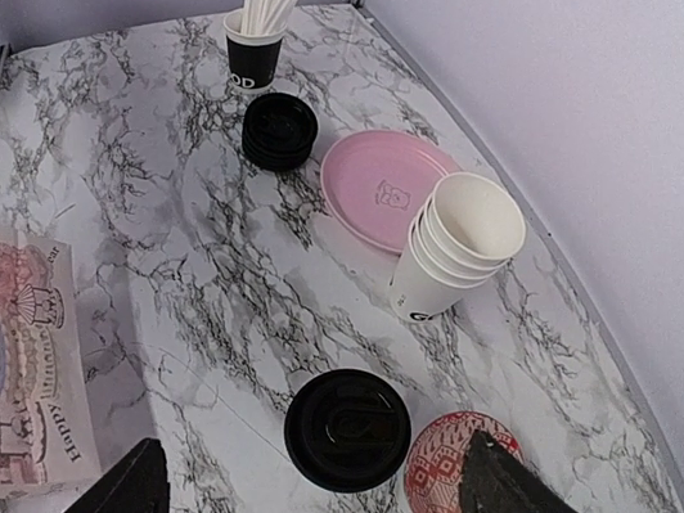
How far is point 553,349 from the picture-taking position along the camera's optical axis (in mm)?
489

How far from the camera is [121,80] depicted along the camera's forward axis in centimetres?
58.9

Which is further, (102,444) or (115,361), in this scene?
(115,361)

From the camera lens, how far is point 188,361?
0.399 meters

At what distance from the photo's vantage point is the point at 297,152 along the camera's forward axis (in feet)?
1.659

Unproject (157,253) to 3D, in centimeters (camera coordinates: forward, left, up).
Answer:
(45.1, 19.9, 0.2)

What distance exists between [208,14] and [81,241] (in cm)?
57.7

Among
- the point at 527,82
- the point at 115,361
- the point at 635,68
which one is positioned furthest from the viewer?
the point at 527,82

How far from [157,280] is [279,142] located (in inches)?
8.70

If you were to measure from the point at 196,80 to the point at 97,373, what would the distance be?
17.92 inches

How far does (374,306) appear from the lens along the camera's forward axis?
472 mm

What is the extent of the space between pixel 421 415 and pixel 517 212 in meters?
0.214

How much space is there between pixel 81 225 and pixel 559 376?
0.584 m

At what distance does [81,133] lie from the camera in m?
0.519

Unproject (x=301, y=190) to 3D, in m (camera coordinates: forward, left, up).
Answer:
(0.536, 0.049, 0.080)

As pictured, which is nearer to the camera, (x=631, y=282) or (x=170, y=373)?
(x=170, y=373)

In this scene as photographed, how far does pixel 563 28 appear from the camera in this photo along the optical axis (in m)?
0.477

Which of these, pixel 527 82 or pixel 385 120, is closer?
pixel 527 82

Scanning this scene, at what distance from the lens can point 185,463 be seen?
1.141 feet

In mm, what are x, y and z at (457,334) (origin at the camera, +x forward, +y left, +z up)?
(474, -127, -86)

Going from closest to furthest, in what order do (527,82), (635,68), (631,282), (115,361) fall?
1. (115,361)
2. (635,68)
3. (631,282)
4. (527,82)

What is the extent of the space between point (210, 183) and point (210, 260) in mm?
109

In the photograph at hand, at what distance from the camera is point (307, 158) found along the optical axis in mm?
566
